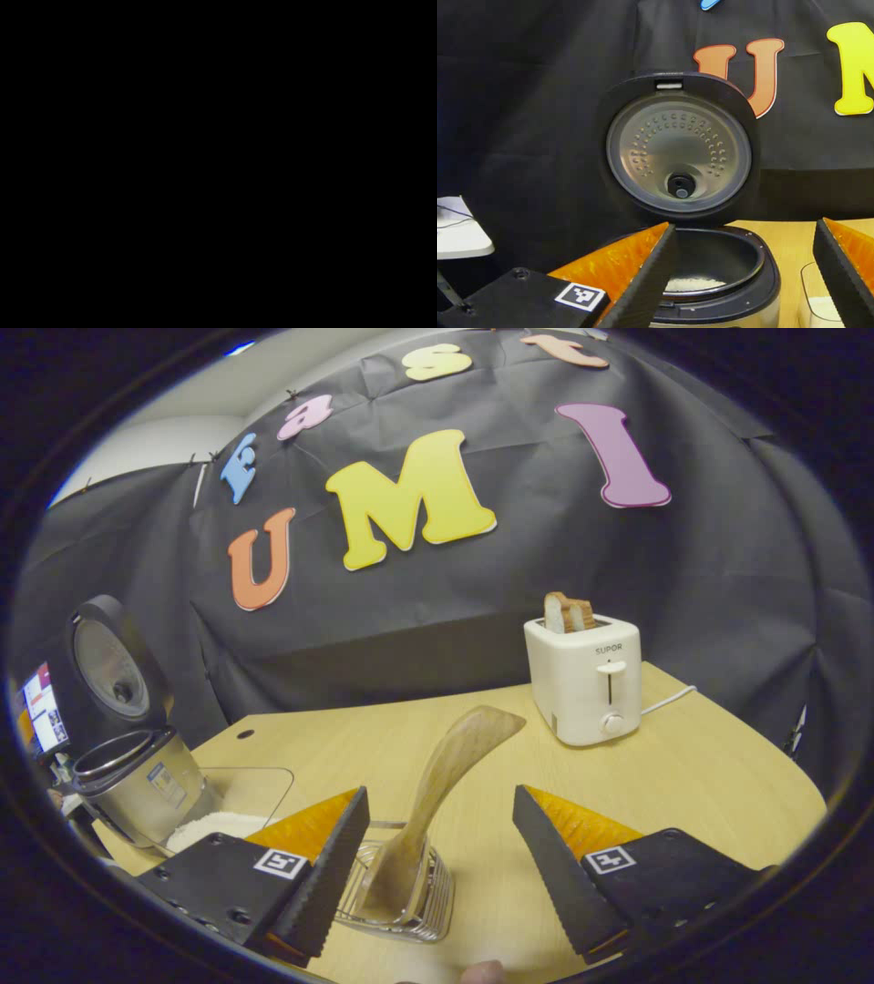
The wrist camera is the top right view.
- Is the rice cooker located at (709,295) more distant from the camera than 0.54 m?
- no
